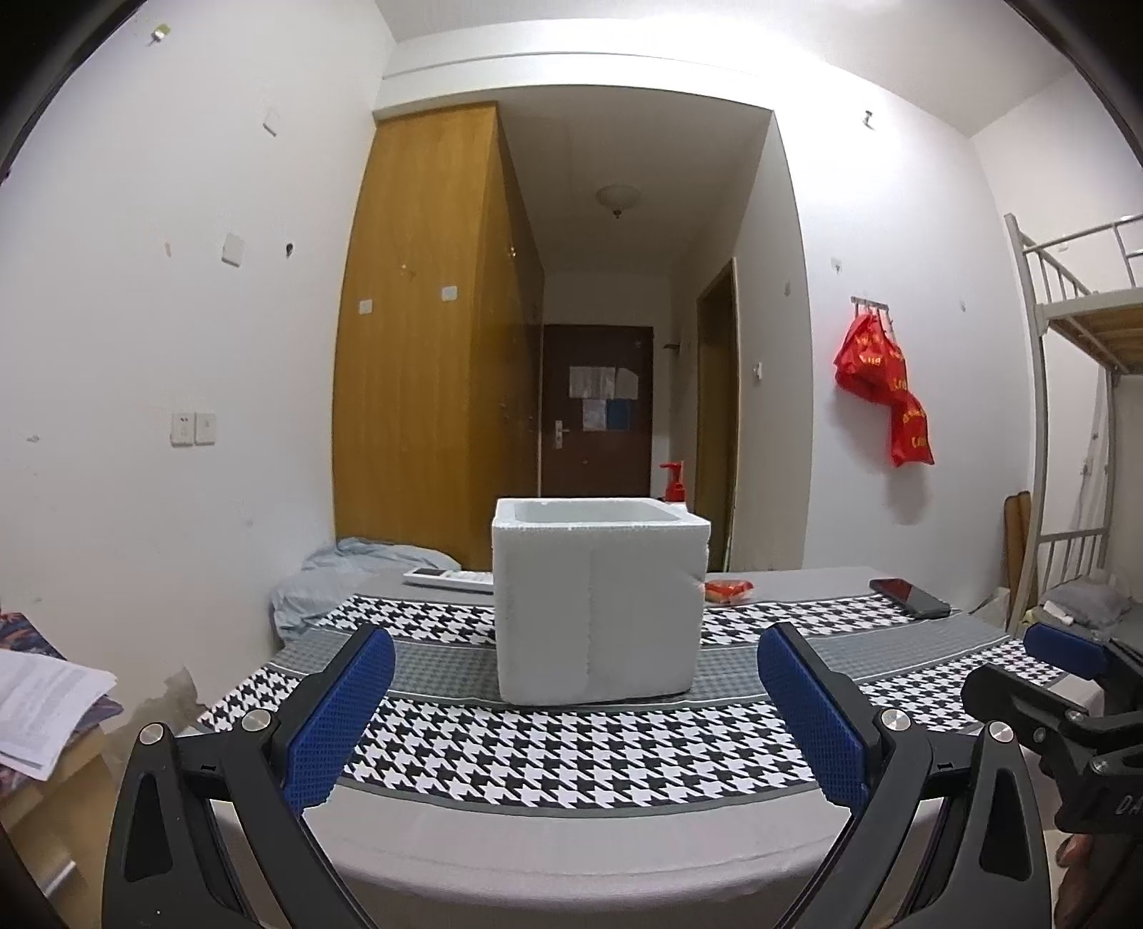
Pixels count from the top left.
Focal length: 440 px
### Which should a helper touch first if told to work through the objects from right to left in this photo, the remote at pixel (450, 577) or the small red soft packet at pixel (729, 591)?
The small red soft packet.

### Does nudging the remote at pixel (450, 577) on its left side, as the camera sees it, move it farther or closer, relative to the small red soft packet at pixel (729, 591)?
Closer.

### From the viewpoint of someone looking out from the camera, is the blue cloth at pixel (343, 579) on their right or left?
Left.

